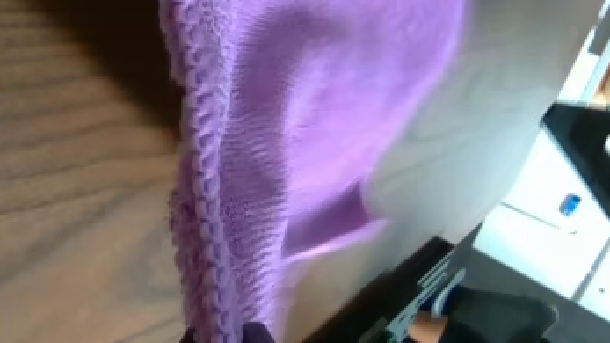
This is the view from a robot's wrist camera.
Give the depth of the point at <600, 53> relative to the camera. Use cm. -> 115.9
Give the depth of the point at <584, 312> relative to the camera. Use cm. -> 336.6
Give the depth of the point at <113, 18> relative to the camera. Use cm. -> 14.3
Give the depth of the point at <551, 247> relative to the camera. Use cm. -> 335.8
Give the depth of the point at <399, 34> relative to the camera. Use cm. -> 29.4
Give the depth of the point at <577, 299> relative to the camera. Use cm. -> 335.5
